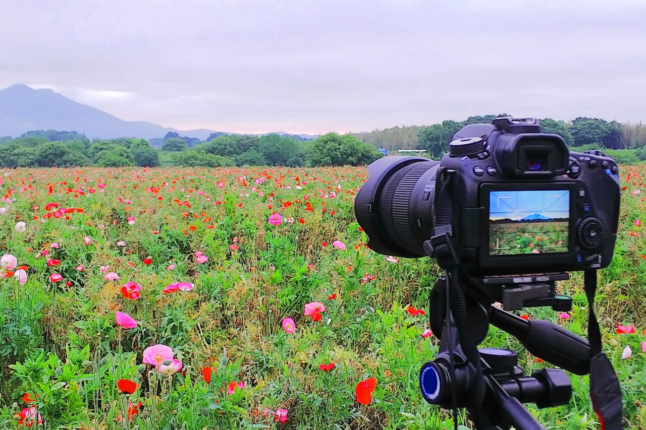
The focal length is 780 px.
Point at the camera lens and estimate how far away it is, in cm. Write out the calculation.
Position in the image: (397, 205)
Opposite edges: (391, 254), (405, 158)
Span in the image = √((405 − 391)² + (254 − 158)²) = 97 px
Actual span ≈ 7.8 cm
Distance from the camera = focal length × actual span / span in the image = 780 × 7.8 / 97 = 62.7 cm
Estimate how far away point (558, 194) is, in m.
0.50
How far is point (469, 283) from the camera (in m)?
0.51
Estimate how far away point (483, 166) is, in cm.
49.6
